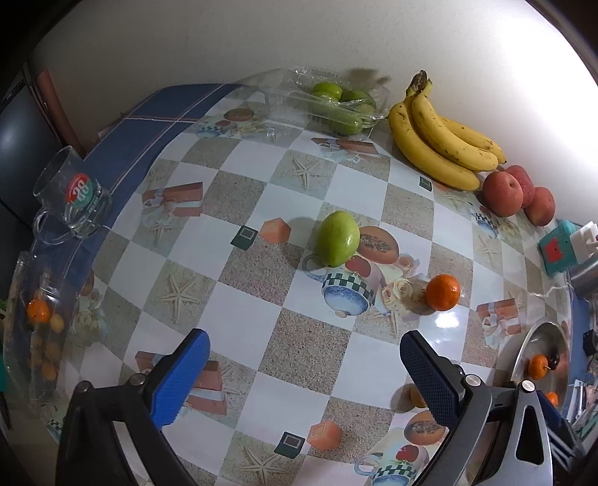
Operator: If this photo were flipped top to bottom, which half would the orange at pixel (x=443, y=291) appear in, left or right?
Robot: right
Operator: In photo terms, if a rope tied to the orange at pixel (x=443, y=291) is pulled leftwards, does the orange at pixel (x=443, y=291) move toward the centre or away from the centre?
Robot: toward the centre
